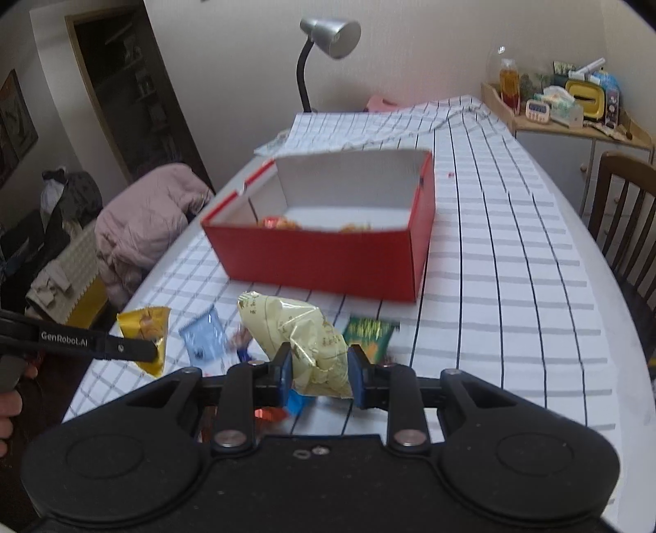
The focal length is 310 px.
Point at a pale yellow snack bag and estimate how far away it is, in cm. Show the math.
Position in the image: (274, 321)
Opposite edges: (262, 294), (347, 397)
Apparent size = √((347 − 262)² + (397 − 294)²) = 134 px
Actual size ≈ 6.8 cm
Depth = focal length × actual size / apparent size = 310 × 6.8 / 134 = 15.7 cm
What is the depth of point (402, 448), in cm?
5.4
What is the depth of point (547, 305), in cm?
28.4
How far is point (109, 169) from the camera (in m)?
1.708
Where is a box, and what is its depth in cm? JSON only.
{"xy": [386, 189], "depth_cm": 47.6}
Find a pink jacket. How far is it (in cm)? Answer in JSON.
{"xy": [144, 219], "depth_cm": 98.7}
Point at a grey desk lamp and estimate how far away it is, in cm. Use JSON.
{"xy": [335, 36], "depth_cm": 62.8}
